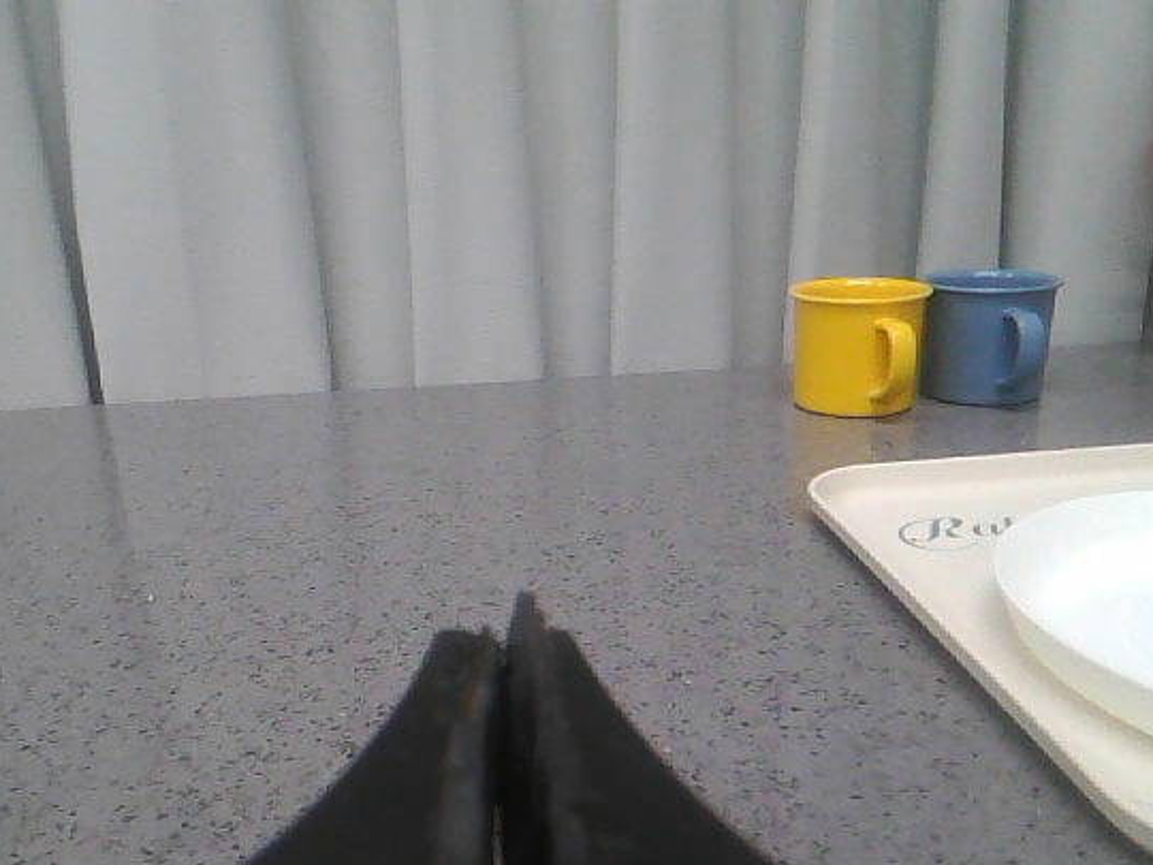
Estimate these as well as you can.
**Question:** Of the two sideways gaps around the round white plate seen at <1092, 571>, is the gap to the left border the smaller one?
**Answer:** no

**Question:** Which side, right or left, should the arm veer to deliberately nudge the yellow cup seen at <859, 325>?
**Answer:** right

